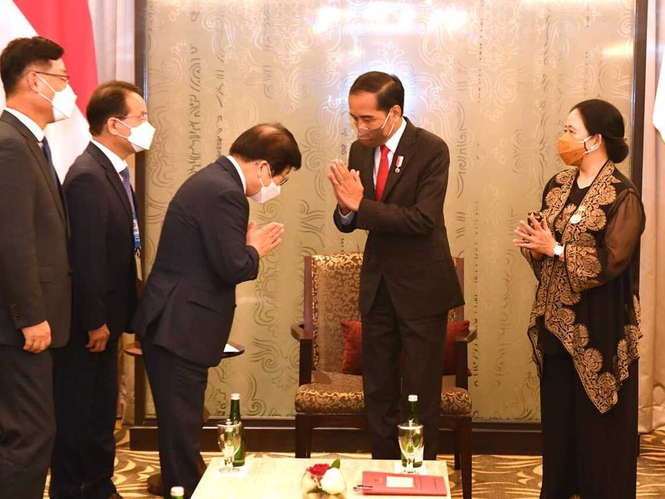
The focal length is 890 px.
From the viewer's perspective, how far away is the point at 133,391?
5.03 metres

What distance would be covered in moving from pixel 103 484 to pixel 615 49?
3.41m

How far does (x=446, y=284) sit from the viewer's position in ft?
12.0

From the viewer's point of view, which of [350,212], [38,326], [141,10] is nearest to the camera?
[38,326]

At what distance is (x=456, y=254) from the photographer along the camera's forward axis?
4906 millimetres

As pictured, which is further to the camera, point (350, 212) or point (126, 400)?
point (126, 400)

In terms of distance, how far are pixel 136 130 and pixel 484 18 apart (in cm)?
205

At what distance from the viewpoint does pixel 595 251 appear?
3469 mm

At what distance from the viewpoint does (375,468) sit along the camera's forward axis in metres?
3.14

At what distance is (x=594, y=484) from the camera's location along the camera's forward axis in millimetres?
3559

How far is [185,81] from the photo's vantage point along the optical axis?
4848mm

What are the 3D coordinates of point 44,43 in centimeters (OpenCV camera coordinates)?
(-107, -77, 330)

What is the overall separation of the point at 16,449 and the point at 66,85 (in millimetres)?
1355

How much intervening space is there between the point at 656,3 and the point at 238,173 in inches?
114

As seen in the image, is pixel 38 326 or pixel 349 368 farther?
pixel 349 368

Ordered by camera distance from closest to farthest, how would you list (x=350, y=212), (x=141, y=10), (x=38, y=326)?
(x=38, y=326)
(x=350, y=212)
(x=141, y=10)

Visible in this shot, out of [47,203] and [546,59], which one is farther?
[546,59]

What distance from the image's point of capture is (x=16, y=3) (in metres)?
4.76

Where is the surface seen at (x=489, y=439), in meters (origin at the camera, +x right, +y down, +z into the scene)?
(0.86, 1.03, 4.83)

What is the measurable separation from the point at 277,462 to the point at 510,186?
7.55ft

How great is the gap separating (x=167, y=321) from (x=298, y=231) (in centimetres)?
185

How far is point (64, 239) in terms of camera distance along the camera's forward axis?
3.34 m

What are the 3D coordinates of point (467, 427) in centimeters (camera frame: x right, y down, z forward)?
(61, 81, 401)
